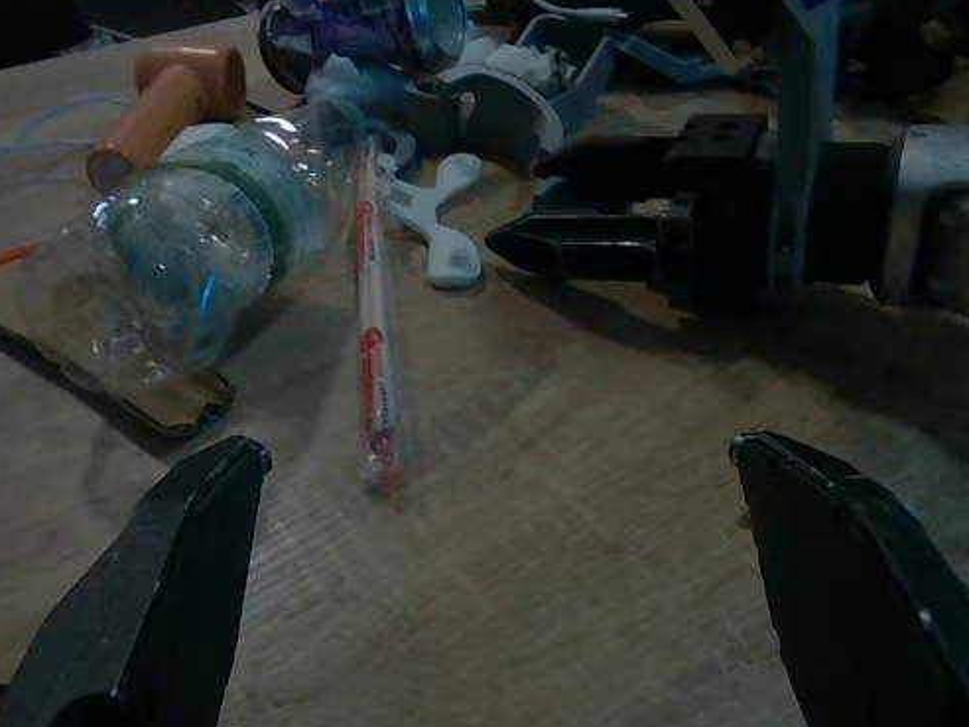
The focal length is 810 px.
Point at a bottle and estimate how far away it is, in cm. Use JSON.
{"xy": [134, 298], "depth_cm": 23.5}
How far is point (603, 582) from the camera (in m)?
0.217
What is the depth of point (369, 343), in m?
0.293
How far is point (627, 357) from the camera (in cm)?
28.7
